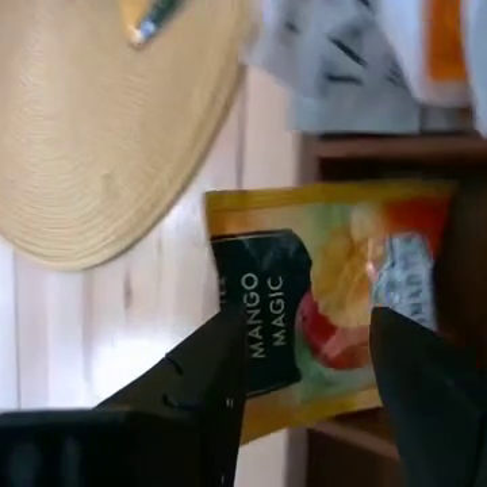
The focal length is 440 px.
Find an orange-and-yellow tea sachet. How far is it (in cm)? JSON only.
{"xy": [326, 248], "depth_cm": 11.6}
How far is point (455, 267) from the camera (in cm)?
14.6
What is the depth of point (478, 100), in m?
0.071
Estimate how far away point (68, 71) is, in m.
0.280
